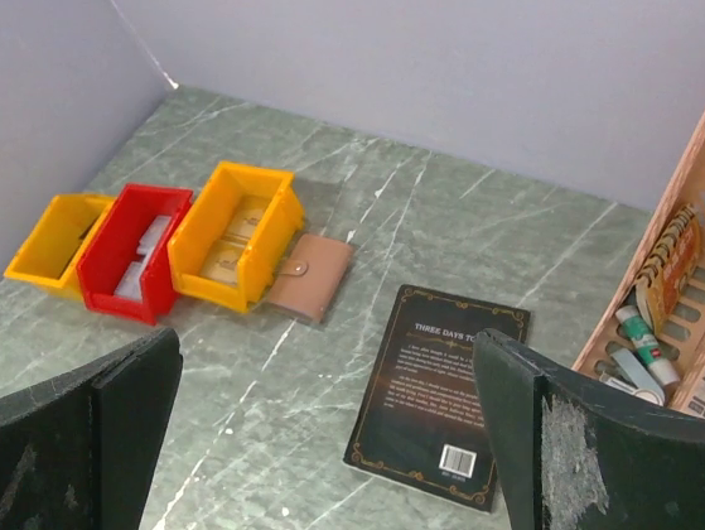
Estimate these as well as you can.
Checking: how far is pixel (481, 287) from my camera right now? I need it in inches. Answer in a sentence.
It's roughly 22.4 in from the lens.
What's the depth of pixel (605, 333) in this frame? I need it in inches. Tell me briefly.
19.5 in from the camera.
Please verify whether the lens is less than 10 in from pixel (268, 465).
No.
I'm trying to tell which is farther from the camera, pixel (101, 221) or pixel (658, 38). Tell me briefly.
pixel (101, 221)
